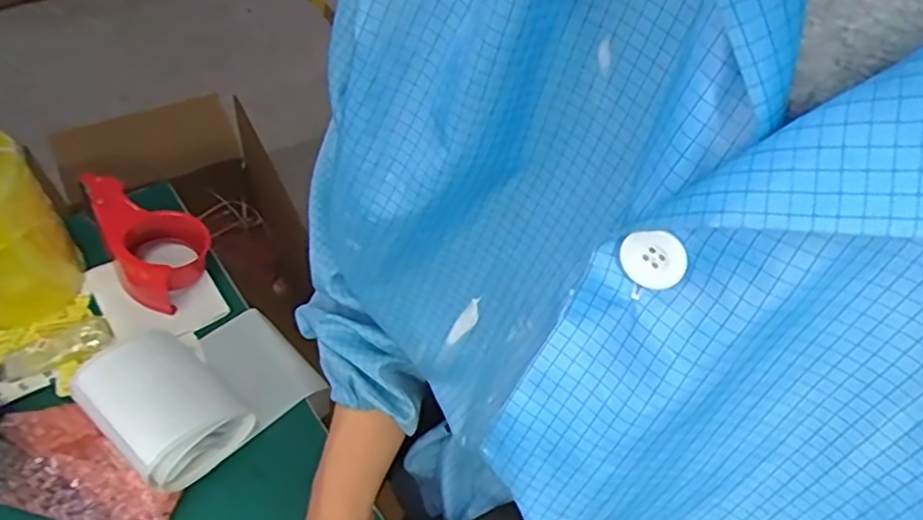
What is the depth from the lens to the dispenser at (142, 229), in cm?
69.3
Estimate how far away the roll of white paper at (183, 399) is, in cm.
60.0
